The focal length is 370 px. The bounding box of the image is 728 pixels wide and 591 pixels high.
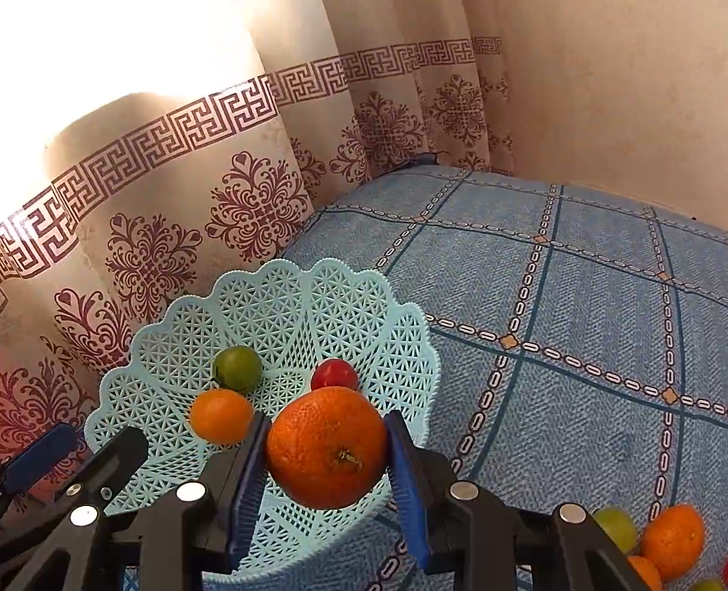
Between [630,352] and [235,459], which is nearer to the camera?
[235,459]

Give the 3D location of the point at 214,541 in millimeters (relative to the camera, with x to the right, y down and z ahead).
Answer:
(-29, 49, 58)

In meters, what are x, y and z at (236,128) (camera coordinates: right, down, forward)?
(-0.122, -0.169, 0.326)

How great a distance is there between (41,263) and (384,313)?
0.241 metres

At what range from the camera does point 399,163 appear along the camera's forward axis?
54.7cm

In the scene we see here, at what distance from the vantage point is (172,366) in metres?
0.245

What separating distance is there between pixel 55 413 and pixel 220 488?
226 mm

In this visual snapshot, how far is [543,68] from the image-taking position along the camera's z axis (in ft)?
2.531

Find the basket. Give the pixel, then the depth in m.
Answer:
(283, 304), 0.271 m

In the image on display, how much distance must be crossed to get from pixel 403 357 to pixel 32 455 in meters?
0.223

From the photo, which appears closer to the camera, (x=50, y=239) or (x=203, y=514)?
(x=203, y=514)

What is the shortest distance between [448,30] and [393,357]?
2.068 feet

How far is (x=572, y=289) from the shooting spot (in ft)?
0.858

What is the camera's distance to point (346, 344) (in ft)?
0.811

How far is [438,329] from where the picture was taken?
0.260 m

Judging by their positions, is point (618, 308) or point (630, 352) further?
point (618, 308)

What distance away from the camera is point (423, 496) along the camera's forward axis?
0.073m

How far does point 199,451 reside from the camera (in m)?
0.214
